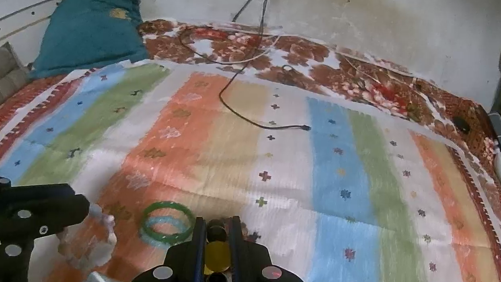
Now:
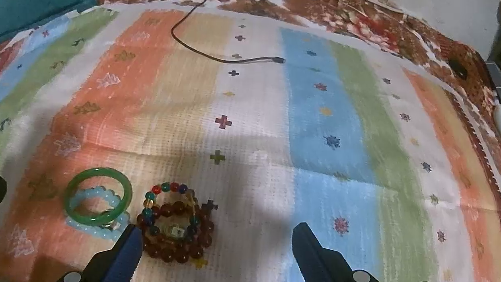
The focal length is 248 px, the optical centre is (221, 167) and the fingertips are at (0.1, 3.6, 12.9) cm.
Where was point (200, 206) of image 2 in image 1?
[248, 236]
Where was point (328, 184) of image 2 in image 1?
[341, 225]
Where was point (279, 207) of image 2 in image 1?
[305, 239]
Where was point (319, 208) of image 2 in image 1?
[333, 242]
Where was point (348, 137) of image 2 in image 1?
[357, 191]
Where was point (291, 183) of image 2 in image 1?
[314, 223]
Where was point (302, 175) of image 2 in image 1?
[322, 218]
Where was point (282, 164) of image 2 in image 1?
[308, 209]
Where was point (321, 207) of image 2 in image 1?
[335, 241]
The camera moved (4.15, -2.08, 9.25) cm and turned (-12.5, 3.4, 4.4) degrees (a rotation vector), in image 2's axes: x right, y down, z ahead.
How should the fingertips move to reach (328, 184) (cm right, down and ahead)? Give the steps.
Same point in image 1: (341, 225)
Lens distortion: too large to triangulate
Depth ~ 25.5 cm
Right of the camera ~ 11.8 cm
Down from the camera ~ 1.9 cm
From the fingertips = (right, down, depth) - fingertips = (11.8, 1.9, 25.5) - (0.1, 3.6, 12.9) = (11.7, -1.7, 12.6) cm
Between the fingers? no
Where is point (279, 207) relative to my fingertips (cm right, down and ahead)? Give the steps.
Same point in image 1: (305, 239)
Lens distortion: too large to triangulate
Depth ~ 23.9 cm
Right of the camera ~ 5.7 cm
Down from the camera ~ 4.0 cm
From the fingertips = (right, down, depth) - fingertips = (5.7, 4.0, 23.9) - (0.1, 3.6, 12.9) = (5.6, 0.4, 11.0) cm
Between the fingers? no
